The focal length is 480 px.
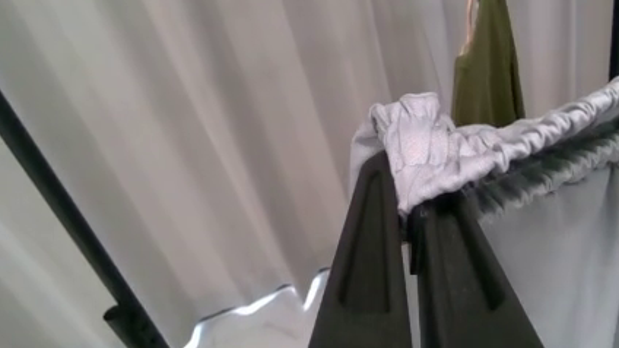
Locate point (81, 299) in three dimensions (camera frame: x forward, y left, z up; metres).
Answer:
(1.422, 0.647, -0.356)

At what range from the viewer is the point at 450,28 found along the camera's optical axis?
1.280 meters

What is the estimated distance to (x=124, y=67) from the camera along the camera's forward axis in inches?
46.61

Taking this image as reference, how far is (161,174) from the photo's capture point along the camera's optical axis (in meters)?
1.326

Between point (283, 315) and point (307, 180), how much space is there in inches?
17.22

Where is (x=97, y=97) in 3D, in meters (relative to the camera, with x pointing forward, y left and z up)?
(1.204, 0.509, 0.186)

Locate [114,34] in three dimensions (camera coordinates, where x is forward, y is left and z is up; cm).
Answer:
(114.3, 44.4, 32.2)

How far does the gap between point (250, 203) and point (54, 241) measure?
1.679ft

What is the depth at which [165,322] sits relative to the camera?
1.458 metres

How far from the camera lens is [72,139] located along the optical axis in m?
1.229

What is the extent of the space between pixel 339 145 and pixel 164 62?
506 millimetres

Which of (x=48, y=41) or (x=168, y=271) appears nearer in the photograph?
(x=48, y=41)

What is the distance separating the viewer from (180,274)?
58.25 inches

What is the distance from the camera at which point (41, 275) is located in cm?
136.9

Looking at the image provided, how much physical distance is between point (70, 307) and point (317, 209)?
2.495 ft

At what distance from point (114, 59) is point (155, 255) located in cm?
56.3

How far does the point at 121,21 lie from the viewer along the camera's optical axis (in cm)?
113.3

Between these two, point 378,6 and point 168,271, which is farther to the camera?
point 168,271

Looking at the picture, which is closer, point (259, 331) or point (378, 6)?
point (378, 6)

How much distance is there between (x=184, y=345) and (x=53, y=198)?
3.636 feet

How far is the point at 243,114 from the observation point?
1292 millimetres
